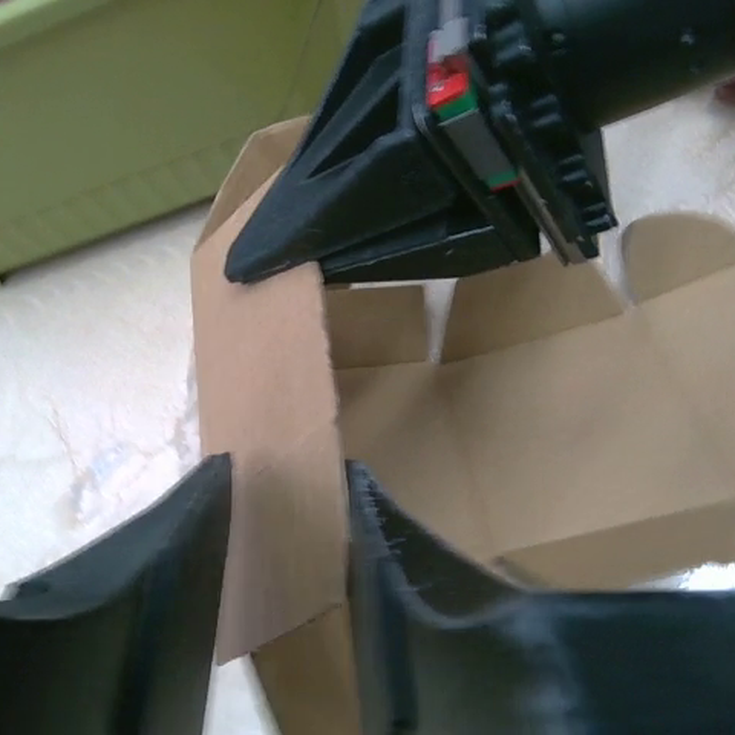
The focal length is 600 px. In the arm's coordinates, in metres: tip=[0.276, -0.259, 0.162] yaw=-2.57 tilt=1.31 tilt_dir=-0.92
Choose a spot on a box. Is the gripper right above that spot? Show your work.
Box: at (596, 435)
Where the gripper would land: (286, 471)
Gap right in the image ~ 0.098 m
Gap up in the image ~ 0.049 m
Image right, in the arm's axes = (cos(yaw), sin(yaw)) = (cos(-2.57), sin(-2.57)) = (-0.841, -0.541)
Image up, in the arm's axes = (-sin(yaw), cos(yaw)) = (0.541, -0.841)
Move = gap right * image right + gap up * image up = 0.098 * (-0.841, -0.541) + 0.049 * (0.541, -0.841) = (-0.056, -0.094) m
New position = tip + move = (0.276, -0.259) + (-0.056, -0.094) = (0.220, -0.353) m
Distance to move = sqrt((-0.056)**2 + (-0.094)**2) = 0.109 m
Lined up (within 0.02 m)? 0.109 >= 0.02, so no
